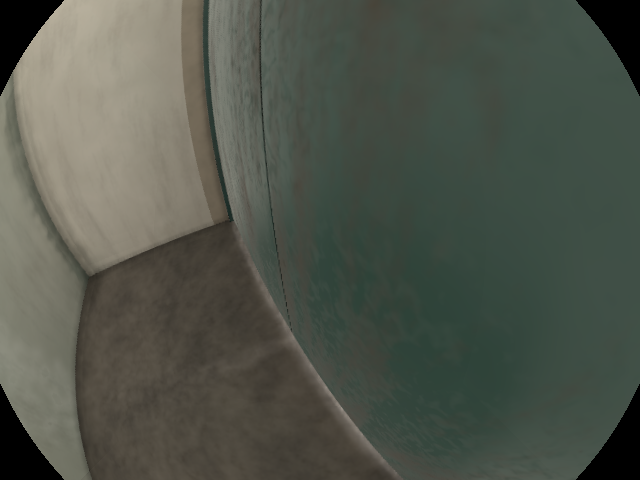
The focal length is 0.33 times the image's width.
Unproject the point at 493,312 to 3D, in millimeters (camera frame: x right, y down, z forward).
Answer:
(104, 44, 91)

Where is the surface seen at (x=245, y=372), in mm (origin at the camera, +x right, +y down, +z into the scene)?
(-297, 527, 691)

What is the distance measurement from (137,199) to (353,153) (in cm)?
143.7

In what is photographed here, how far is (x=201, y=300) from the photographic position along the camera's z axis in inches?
36.66

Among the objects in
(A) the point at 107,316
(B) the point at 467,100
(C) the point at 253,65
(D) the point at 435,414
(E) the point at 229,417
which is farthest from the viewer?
(A) the point at 107,316

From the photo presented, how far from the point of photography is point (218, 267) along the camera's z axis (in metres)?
1.107

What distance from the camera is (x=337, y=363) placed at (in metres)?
0.408

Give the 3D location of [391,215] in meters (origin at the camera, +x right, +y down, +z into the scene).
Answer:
(0.052, -0.018, 0.148)

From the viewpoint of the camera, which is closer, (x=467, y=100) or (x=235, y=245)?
(x=467, y=100)

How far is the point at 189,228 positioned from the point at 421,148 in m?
1.552

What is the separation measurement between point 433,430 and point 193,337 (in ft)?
3.175

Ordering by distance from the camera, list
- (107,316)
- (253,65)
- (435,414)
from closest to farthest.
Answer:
(435,414) → (253,65) → (107,316)

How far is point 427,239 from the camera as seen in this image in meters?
0.126

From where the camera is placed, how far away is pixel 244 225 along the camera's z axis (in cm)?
93.7

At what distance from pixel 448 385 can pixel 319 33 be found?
0.339 m

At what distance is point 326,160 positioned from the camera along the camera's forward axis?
19.6 cm

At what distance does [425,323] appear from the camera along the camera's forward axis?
0.486 ft

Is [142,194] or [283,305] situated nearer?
[283,305]

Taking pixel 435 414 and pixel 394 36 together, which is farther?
pixel 435 414

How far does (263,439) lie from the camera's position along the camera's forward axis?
19.29 inches

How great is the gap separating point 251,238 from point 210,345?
0.515 meters

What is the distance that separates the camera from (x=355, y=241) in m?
0.202

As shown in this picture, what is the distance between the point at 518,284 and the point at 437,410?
185 millimetres
